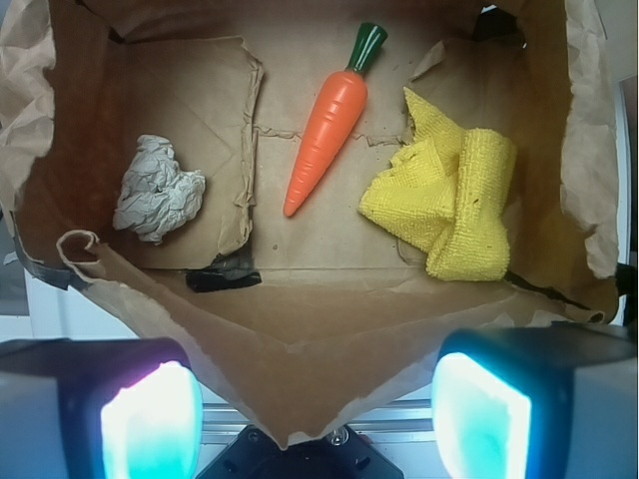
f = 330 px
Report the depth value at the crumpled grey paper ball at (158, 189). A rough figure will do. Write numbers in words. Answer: One hundred ninety-seven millimetres.
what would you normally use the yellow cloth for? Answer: it's normally used for wiping and cleaning things.
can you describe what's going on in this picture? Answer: an orange toy-looking carrot, a bunched-up yellow cloth and a crumpled whitish paper ball are lying in a worn brown cardboard box. the box has torn edges and bits of black tape. two gripper fingers with a bright cyan glow show at the bottom of the view.
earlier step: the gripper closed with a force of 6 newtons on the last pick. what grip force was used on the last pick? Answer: the last pick used a grip force of 6 newtons.
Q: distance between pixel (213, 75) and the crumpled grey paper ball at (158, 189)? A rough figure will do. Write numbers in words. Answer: Seventy-nine millimetres.
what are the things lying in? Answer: they're lying in a worn, open brown cardboard box.
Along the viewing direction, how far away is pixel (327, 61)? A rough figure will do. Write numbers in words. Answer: Two hundred three millimetres.
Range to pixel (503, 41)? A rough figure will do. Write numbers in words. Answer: One hundred eighty-seven millimetres.
